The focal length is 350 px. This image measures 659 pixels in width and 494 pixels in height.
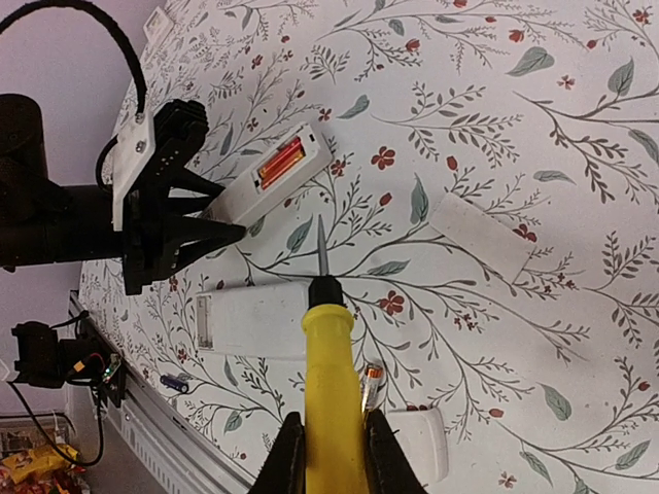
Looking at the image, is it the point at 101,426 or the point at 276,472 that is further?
the point at 101,426

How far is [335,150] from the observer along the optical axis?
0.253 meters

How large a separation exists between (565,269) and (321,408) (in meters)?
0.150

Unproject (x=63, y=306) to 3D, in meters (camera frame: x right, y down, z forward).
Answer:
(-0.550, 0.125, 0.570)

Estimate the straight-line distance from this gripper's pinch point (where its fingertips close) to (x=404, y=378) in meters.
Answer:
0.120

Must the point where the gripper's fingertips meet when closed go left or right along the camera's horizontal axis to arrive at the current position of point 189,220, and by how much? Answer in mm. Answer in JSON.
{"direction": "left", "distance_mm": 103}

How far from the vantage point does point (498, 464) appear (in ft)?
0.525

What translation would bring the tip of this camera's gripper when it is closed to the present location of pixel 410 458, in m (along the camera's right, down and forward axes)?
(0.047, 0.080, 0.093)

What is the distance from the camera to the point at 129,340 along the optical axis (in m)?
0.398

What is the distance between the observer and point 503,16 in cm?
19.0

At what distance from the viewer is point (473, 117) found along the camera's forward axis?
0.199 meters

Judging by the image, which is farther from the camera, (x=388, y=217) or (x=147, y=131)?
(x=388, y=217)

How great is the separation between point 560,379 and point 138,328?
432 millimetres

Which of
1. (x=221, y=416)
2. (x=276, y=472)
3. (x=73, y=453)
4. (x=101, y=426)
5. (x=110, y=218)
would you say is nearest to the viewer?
(x=276, y=472)

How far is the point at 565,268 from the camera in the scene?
0.159m

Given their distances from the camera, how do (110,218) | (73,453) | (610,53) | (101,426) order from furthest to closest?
(73,453) > (101,426) > (110,218) > (610,53)

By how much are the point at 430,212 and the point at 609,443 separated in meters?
0.175

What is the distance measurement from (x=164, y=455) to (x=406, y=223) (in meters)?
0.374

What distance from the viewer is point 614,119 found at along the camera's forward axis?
14.8 centimetres

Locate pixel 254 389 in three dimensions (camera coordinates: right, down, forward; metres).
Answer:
(-0.062, 0.118, 0.266)

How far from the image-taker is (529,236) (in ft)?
0.567

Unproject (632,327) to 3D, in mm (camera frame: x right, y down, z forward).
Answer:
(157, 43, 133)

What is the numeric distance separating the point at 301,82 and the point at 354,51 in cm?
5.5

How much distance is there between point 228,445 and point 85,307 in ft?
1.374

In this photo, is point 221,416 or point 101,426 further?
point 101,426

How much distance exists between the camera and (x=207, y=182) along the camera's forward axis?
10.79 inches

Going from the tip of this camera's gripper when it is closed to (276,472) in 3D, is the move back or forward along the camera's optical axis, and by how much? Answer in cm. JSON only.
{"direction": "back", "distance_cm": 3.1}
